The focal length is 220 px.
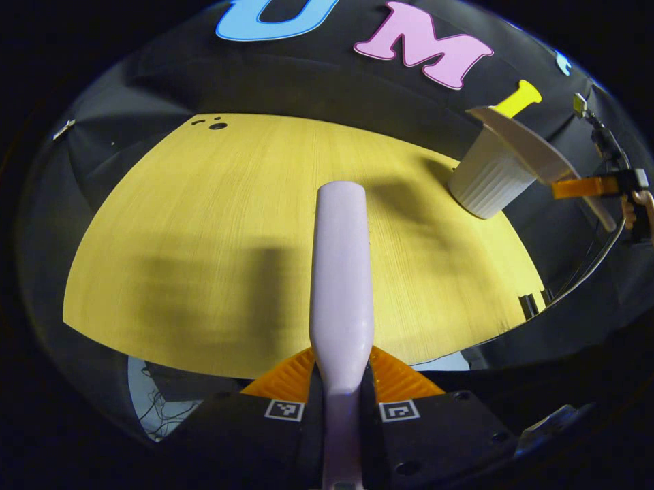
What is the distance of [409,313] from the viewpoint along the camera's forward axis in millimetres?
283

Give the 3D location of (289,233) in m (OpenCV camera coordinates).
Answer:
(-0.055, -0.019, 0.318)

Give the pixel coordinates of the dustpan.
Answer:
[535, 153]

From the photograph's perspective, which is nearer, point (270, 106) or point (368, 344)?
point (368, 344)

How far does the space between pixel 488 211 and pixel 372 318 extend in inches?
22.62

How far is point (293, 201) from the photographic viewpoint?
359 millimetres

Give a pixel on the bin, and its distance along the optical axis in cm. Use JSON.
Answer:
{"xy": [490, 180], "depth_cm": 40.9}

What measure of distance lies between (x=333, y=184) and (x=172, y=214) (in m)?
0.290

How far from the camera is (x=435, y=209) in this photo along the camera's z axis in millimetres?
455

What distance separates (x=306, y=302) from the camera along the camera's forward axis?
0.857ft

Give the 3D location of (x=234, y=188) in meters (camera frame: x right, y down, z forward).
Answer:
(-0.163, -0.112, 0.346)

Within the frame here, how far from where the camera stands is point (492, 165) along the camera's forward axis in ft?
1.260

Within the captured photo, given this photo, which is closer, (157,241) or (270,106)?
(157,241)

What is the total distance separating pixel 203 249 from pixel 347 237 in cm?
23.0

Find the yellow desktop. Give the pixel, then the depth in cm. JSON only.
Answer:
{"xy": [210, 224], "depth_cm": 29.4}

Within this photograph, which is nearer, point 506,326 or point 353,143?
point 506,326

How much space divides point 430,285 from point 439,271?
0.142 ft

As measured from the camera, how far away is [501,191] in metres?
0.407

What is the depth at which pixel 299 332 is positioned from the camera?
236mm

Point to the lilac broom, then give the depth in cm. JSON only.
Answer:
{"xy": [342, 271], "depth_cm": 11.8}

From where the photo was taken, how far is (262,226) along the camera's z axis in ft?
1.028
